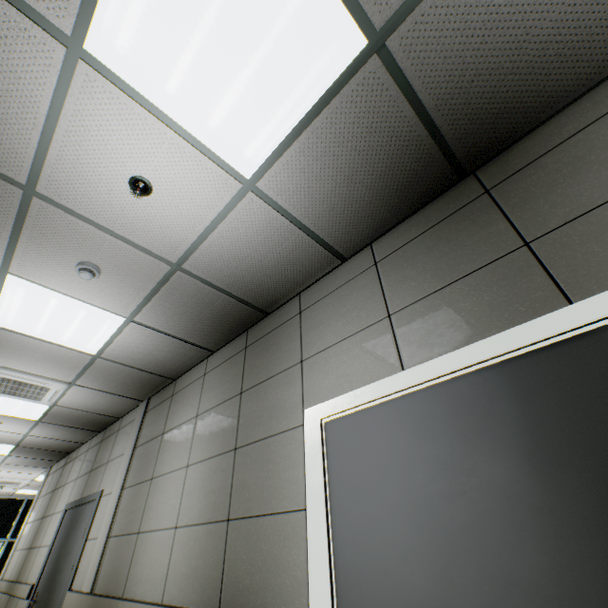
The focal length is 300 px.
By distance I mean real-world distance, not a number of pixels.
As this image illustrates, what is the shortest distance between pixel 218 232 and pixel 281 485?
182 centimetres

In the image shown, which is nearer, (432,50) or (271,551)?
(432,50)

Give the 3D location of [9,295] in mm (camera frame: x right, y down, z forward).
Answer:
(-2657, -73, 2738)

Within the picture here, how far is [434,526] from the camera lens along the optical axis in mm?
1288

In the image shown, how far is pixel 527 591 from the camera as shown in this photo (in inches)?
40.2

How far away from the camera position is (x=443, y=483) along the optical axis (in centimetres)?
133

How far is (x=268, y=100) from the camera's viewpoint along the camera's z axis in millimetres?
1611

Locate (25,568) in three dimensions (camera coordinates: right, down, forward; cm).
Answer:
(-513, 486, 559)

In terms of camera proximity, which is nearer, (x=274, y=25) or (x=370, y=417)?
(x=274, y=25)

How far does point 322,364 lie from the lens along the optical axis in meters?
2.23

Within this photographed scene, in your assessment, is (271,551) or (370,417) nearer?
(370,417)

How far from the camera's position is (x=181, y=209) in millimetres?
2105

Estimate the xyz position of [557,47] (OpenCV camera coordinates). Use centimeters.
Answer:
(123, -124, 148)

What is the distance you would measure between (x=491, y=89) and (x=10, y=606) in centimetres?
945

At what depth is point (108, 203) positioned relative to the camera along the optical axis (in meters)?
2.05

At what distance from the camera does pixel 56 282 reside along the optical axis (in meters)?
2.62

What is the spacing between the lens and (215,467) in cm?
264

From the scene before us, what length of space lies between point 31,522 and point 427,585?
30.9ft

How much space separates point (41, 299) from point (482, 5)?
374 centimetres

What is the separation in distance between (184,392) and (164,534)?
1444 millimetres

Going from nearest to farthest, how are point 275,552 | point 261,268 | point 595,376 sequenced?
point 595,376, point 275,552, point 261,268

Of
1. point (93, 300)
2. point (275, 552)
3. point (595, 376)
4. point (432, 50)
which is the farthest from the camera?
point (93, 300)

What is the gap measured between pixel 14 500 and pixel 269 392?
14987 millimetres
